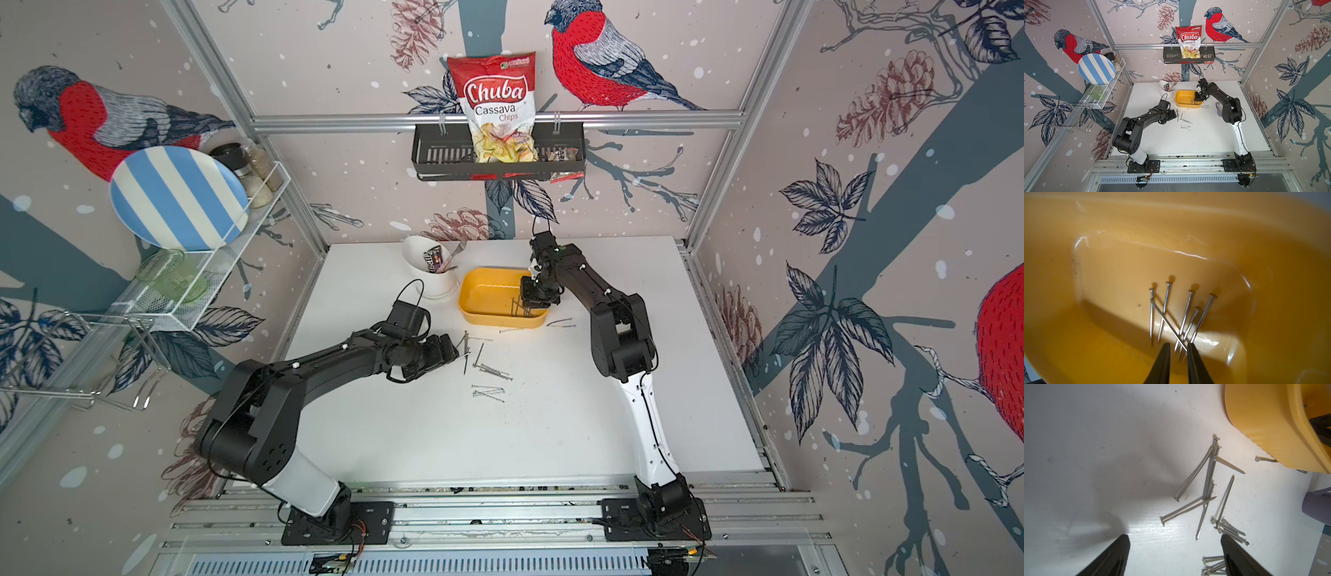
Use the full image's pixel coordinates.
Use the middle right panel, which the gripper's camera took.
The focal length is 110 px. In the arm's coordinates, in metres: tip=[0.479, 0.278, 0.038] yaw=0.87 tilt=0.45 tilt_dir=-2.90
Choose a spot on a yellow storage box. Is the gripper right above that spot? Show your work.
Yellow storage box: pixel (1123, 241)
Where the gripper would land: (1185, 335)
Error right in the picture ≈ -0.069 m
Error up in the picture ≈ 0.088 m
Picture right, in the arm's axes = (cos(yaw), sin(yaw)) = (cos(0.87), sin(0.87)) = (0.645, 0.764)
Picture up, in the arm's axes = (-sin(yaw), cos(yaw)) = (-0.764, 0.645)
Move = error right * picture right + error up * picture up = -0.069 * (0.645, 0.764) + 0.088 * (-0.764, 0.645) = (-0.112, 0.004) m
New position = tip + move = (0.479, 0.278) + (-0.112, 0.004) = (0.367, 0.282) m
Length of the move = sqrt((-0.112)^2 + 0.004^2) = 0.112 m
Lined up (within 0.02 m)? 0.112 >= 0.02, so no
